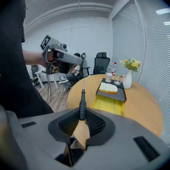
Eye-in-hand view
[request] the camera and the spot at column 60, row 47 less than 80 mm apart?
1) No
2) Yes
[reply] 1) No
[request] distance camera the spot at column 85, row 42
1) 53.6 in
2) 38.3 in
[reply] 1) 53.6 in
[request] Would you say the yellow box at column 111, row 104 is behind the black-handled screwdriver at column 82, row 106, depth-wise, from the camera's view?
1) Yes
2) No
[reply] 1) Yes
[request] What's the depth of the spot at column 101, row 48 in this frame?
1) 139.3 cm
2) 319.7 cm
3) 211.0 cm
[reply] 1) 139.3 cm
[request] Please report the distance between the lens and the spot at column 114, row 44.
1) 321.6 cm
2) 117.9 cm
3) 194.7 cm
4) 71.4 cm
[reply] 2) 117.9 cm
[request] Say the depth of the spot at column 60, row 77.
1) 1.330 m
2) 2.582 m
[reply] 1) 1.330 m
